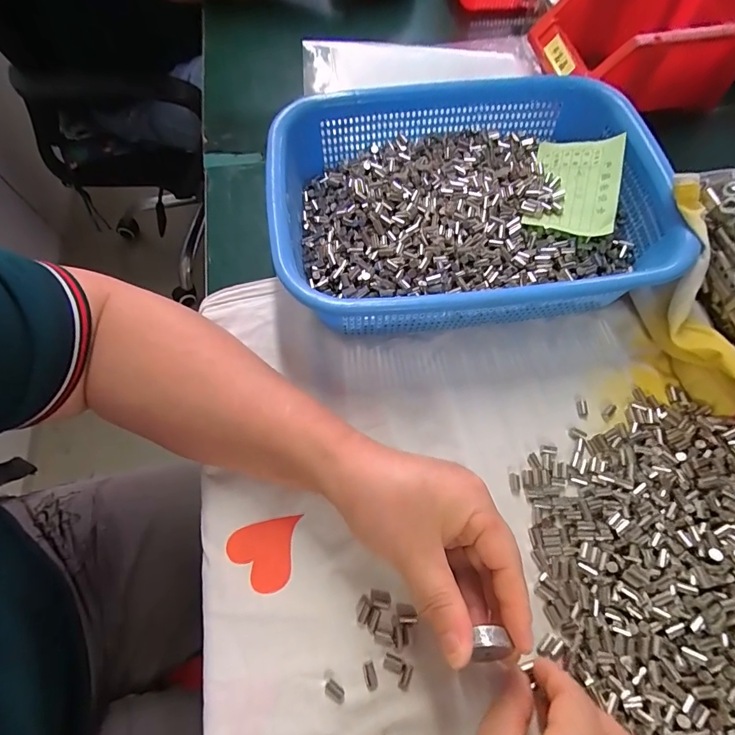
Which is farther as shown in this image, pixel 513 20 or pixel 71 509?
pixel 513 20

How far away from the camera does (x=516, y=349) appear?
318 mm

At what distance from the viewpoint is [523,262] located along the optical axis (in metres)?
0.312

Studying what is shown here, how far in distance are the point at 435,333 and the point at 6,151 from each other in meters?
1.120

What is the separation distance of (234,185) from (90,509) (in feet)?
1.110

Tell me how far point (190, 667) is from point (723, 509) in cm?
50.2

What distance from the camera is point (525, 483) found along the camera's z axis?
11.01 inches

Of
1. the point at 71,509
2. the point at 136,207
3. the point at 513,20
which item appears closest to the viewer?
the point at 71,509

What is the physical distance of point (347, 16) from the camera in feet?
1.741

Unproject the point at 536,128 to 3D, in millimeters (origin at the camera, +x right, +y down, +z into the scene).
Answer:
(150, -212, 369)

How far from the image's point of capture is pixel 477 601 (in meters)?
0.229

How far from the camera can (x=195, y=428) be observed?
0.251 metres

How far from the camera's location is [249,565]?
25.9 cm

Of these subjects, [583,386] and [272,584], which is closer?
[272,584]

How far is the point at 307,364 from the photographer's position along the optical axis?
12.14 inches

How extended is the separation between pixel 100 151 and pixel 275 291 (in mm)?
814

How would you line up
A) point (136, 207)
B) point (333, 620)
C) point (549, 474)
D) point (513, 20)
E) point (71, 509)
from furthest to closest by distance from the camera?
point (136, 207) → point (513, 20) → point (71, 509) → point (549, 474) → point (333, 620)

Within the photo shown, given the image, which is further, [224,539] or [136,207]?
[136,207]

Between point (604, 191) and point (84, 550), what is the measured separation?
53.4cm

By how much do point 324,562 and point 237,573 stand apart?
5.4 centimetres

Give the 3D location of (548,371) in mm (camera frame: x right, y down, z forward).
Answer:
(136, 3, 313)

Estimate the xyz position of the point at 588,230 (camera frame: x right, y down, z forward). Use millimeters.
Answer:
(166, -102, 312)

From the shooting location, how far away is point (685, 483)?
26.7 centimetres
